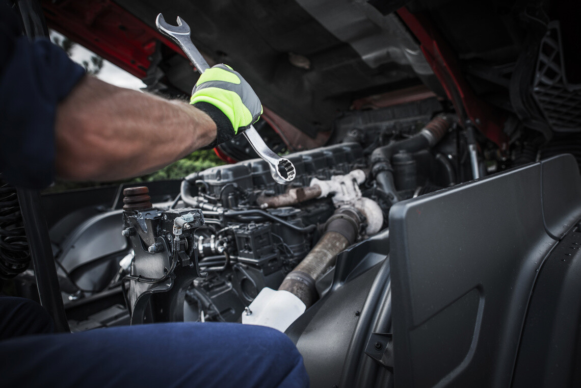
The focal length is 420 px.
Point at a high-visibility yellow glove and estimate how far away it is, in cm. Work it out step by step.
Location: (226, 101)
Endpoints: (208, 68), (242, 131)
Apparent size = √((242 − 208)² + (131 − 68)²) = 72 px
Real size ≈ 11.0 cm
Distance = focal length × real size ÷ apparent size = 420 × 11.0 ÷ 72 = 64.2 cm
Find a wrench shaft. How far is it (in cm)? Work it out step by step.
Location: (252, 135)
Endpoints: (160, 13), (289, 180)
Apparent size = √((289 − 160)² + (180 − 13)²) = 211 px
Real size ≈ 37.7 cm
Distance = focal length × real size ÷ apparent size = 420 × 37.7 ÷ 211 = 75.0 cm
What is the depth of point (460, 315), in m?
0.587
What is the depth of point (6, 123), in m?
0.431
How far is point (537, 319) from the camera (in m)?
0.650
